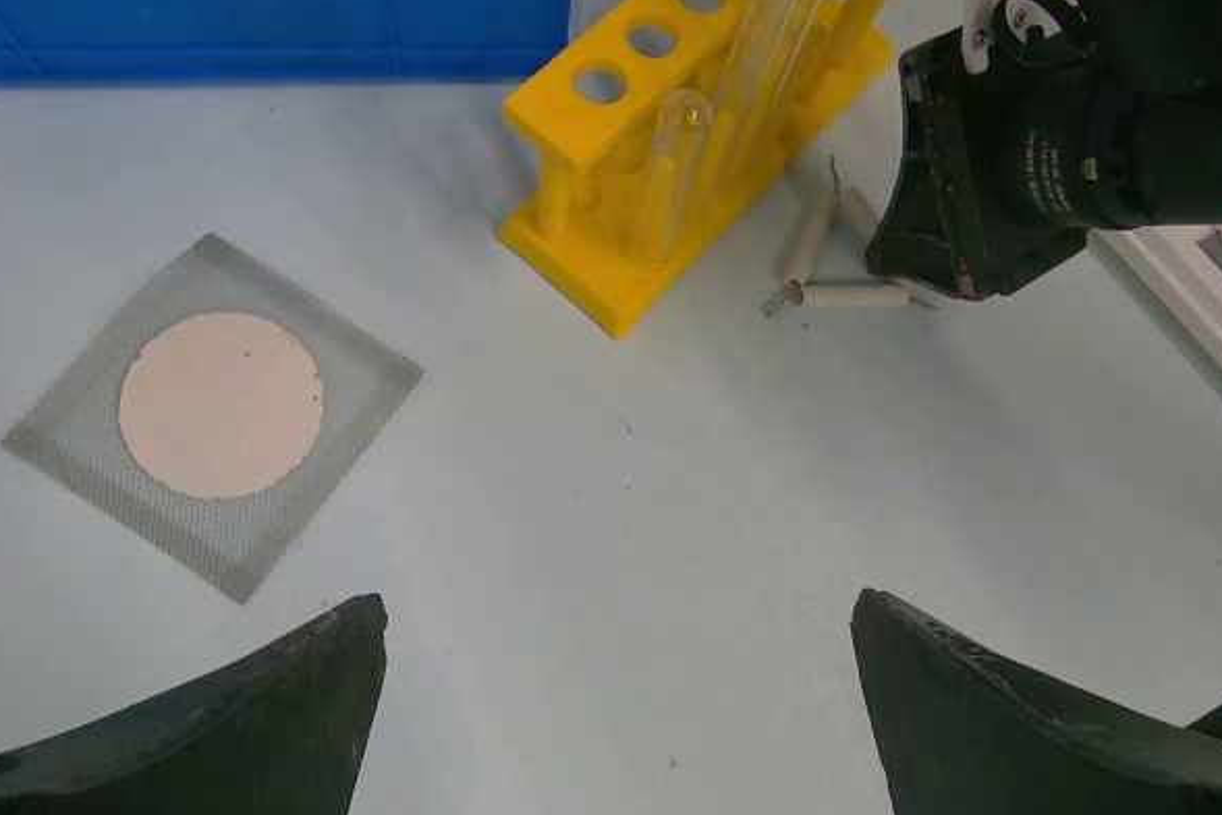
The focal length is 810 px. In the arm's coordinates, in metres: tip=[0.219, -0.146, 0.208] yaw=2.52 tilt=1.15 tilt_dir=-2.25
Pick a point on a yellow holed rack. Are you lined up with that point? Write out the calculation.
Yellow holed rack: pixel (573, 229)
Going straight down, the gripper lands at: (562, 664)
Error right in the image ≈ 0.001 m
Error up in the image ≈ 0.199 m
Image right, in the arm's axes = (cos(yaw), sin(yaw)) = (cos(2.52), sin(2.52)) = (-0.813, 0.582)
Image up, in the arm's axes = (-sin(yaw), cos(yaw)) = (-0.582, -0.813)
Move = error right · image right + error up · image up = 0.001 · (-0.813, 0.582) + 0.199 · (-0.582, -0.813) = (-0.117, -0.161) m
New position = tip + move = (0.219, -0.146) + (-0.117, -0.161) = (0.102, -0.307) m
Distance to move = √((-0.117)² + (-0.161)²) = 0.199 m
Lined up (within 0.02 m)? 0.199 ≥ 0.02, so no
